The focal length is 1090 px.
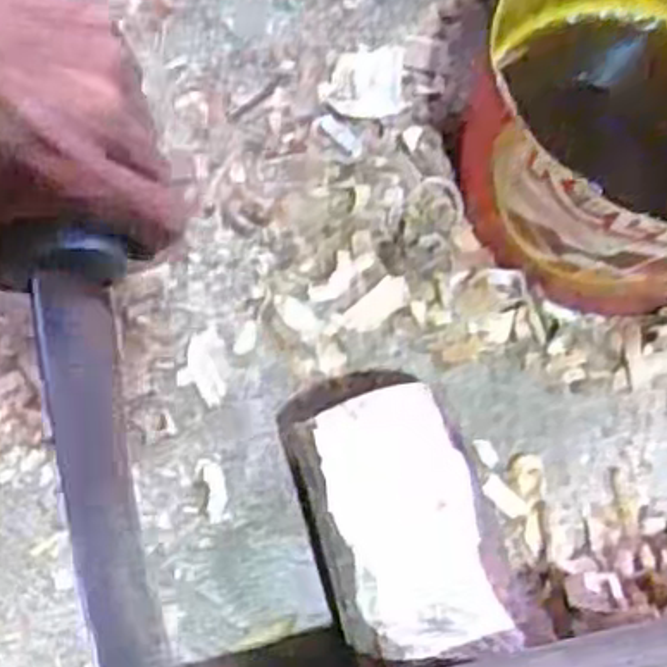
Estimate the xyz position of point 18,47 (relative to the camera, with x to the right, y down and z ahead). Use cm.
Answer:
(-9.3, -8.4, 32.4)

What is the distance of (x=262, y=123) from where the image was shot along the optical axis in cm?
53.4

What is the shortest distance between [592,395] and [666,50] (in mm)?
163

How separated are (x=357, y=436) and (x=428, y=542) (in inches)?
1.92

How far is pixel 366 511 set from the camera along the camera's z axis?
1.377 feet

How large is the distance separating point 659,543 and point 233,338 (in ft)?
0.677

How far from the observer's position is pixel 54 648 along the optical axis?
444 mm

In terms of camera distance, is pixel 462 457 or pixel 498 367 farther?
pixel 498 367

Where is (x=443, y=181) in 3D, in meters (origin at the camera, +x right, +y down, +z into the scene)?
(0.051, -0.070, 0.519)

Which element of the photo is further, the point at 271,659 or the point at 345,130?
the point at 345,130

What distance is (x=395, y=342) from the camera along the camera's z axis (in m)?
0.497

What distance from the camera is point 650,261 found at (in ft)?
1.482

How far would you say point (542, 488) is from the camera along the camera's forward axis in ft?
1.570

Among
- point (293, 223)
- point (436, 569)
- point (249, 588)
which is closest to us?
point (436, 569)

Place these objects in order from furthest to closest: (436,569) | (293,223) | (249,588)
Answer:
(293,223)
(249,588)
(436,569)

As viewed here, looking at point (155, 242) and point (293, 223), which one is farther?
point (293, 223)

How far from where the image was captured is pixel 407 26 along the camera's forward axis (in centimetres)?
55.3

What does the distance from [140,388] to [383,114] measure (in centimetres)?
17.6

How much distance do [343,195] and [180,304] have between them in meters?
0.092

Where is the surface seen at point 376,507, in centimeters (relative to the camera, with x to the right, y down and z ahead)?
(1.7, 6.8, 42.0)

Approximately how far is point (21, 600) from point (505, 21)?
1.079 feet

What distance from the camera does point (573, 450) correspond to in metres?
0.489

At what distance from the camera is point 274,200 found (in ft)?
1.705
